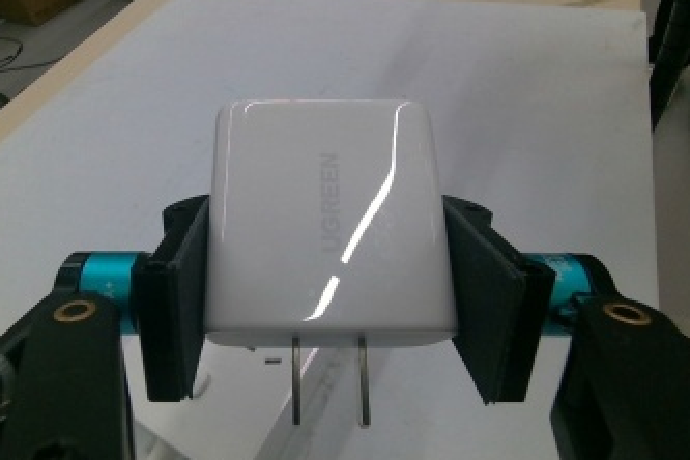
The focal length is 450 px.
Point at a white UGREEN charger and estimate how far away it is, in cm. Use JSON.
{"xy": [332, 278], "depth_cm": 9.1}
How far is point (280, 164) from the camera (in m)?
0.100
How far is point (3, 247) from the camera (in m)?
0.325
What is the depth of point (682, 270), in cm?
85.1
